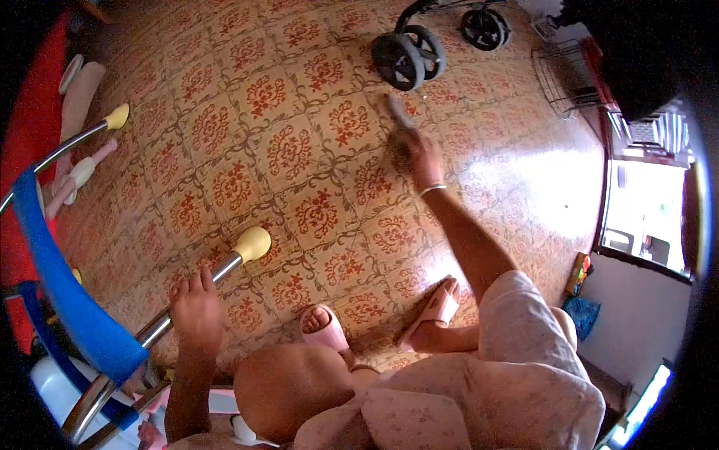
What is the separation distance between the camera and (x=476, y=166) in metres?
0.561

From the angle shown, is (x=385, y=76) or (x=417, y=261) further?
(x=417, y=261)

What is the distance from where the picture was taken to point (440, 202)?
0.421 m

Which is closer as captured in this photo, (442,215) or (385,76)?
(442,215)

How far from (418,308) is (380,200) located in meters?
0.328

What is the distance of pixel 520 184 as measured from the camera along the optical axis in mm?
614

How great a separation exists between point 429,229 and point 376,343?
0.355 meters

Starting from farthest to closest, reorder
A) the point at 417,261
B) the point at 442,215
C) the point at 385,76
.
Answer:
the point at 417,261 → the point at 385,76 → the point at 442,215

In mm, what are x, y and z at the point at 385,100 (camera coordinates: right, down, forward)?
(86, -283, 487)

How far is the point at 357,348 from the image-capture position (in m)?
0.584

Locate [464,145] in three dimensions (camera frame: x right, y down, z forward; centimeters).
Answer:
(31.2, -20.3, 54.4)

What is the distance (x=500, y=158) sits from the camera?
1.889ft

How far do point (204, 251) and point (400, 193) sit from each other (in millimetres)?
483

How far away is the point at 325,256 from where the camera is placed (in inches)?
20.45

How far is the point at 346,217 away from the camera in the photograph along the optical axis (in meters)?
0.516

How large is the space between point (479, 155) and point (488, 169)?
51 mm

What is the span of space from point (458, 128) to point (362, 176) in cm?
30.4

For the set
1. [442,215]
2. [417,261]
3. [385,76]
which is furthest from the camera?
[417,261]

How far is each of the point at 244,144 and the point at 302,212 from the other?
0.200m

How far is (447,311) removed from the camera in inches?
22.17

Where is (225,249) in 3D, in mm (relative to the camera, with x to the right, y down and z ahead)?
(-282, 65, 472)

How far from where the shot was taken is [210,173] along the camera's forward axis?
1.443 ft
